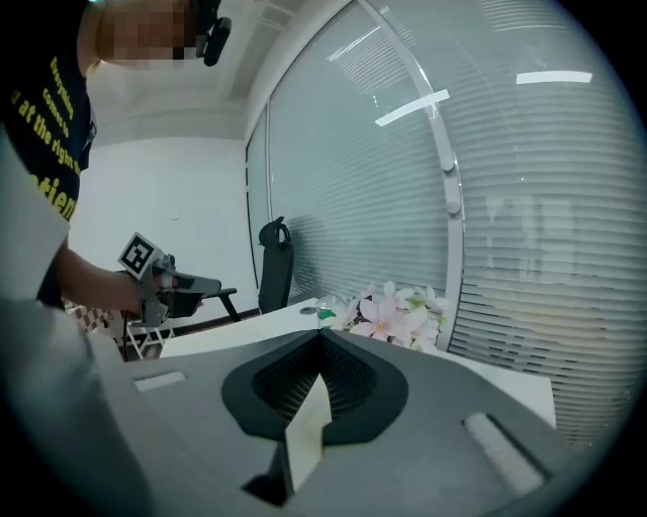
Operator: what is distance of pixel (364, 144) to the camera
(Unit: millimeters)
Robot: 426 mm
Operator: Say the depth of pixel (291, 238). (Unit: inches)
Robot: 36 in
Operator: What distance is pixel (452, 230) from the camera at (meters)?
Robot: 0.28 m
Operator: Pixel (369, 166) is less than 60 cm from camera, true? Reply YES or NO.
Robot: YES
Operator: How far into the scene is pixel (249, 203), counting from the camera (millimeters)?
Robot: 1777 mm
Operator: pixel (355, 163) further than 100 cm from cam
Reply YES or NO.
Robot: NO
